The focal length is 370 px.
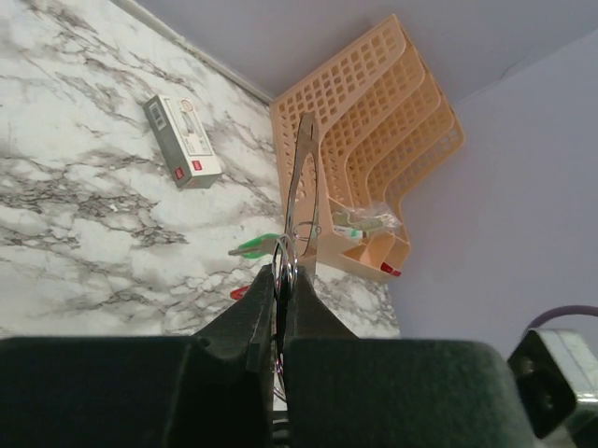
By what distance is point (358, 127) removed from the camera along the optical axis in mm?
671

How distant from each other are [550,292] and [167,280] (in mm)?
688

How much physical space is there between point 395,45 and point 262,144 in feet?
0.883

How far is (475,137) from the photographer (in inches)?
32.79

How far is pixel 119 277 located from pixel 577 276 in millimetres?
757

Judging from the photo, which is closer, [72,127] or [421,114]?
[72,127]

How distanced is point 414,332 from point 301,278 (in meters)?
0.760

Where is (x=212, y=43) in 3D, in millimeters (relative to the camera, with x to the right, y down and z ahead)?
(-149, -309, 605)

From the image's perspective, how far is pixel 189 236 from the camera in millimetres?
436

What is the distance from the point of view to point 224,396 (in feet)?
0.168

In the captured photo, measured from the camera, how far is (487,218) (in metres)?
0.783

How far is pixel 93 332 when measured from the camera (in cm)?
31.1

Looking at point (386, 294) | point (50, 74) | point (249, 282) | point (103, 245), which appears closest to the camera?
point (103, 245)

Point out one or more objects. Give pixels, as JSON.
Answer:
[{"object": "band", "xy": [304, 169]}]

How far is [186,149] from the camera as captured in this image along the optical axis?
43.9 centimetres

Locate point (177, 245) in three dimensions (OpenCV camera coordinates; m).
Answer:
(-0.142, 0.020, 0.416)

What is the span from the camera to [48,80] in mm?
364

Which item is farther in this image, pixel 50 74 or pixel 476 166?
pixel 476 166
